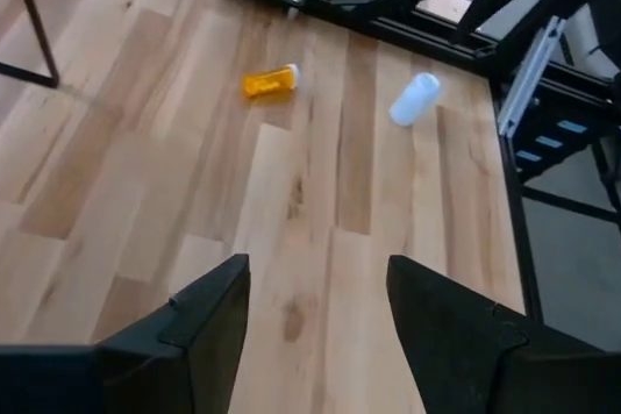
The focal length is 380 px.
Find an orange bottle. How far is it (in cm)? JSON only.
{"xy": [270, 81], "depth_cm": 42.3}
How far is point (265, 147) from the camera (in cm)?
39.9
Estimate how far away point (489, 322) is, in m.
0.066
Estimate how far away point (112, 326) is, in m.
0.288
